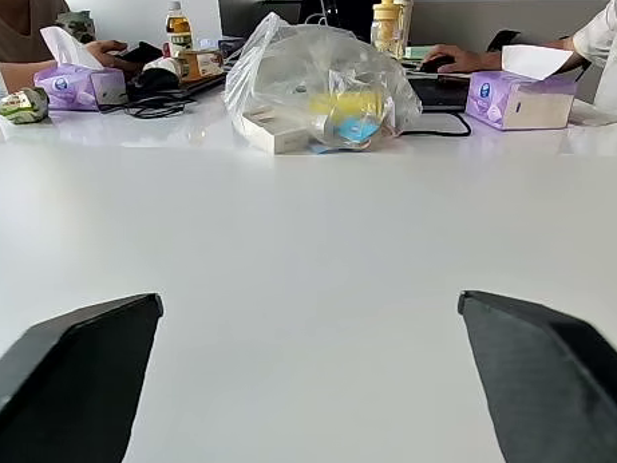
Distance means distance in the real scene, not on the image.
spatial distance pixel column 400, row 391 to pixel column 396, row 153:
0.42 meters.
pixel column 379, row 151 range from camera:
0.58 meters.
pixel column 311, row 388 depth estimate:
0.20 meters.
